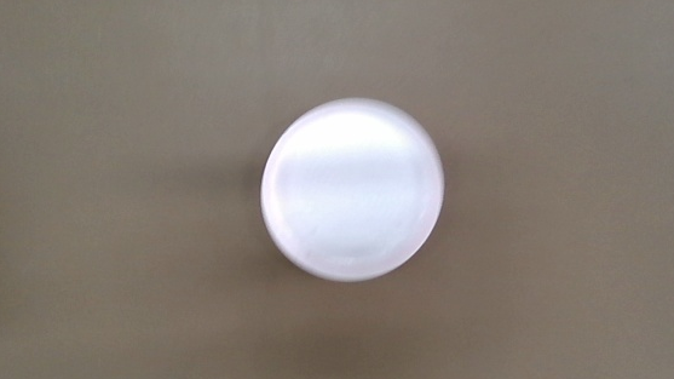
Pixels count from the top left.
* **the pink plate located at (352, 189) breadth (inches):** 7.3
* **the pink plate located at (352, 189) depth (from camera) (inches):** 19.5
